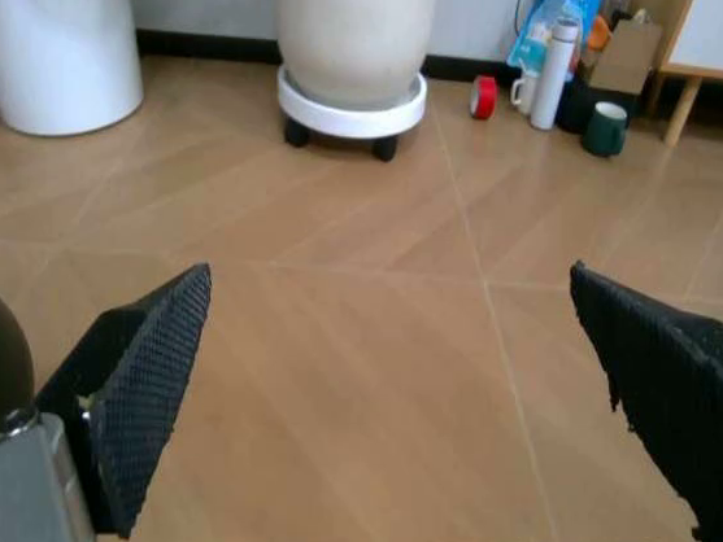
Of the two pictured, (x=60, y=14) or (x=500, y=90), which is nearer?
(x=60, y=14)

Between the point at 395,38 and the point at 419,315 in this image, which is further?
the point at 395,38

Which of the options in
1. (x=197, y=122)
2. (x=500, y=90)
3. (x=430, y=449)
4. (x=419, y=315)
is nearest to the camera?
(x=430, y=449)

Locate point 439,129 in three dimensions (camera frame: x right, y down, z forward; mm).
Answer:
(229, -312, 1234)

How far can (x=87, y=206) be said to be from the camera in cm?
85.2

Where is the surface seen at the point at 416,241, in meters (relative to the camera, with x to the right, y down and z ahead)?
(0.114, -0.045, 0.878)

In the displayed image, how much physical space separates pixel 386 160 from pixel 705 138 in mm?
1081

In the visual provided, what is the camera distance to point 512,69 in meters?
1.479

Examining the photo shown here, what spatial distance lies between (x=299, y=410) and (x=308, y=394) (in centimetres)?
2.5

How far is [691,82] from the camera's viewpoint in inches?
48.21

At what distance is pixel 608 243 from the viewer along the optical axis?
94.3 cm

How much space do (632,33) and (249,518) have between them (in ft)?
4.282

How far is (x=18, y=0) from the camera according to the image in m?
0.864

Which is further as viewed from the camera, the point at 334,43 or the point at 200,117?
the point at 200,117

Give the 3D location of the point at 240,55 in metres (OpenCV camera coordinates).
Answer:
(-0.419, -0.563, 1.435)

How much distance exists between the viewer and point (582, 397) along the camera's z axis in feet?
2.176

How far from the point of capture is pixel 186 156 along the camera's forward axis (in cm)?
101.2

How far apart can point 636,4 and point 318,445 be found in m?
1.402

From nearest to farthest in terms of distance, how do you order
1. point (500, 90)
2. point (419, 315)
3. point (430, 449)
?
1. point (430, 449)
2. point (419, 315)
3. point (500, 90)

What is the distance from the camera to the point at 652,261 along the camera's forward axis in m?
0.916

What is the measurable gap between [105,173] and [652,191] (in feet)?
4.472

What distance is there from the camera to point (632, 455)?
604mm

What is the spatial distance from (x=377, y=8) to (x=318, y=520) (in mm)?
748
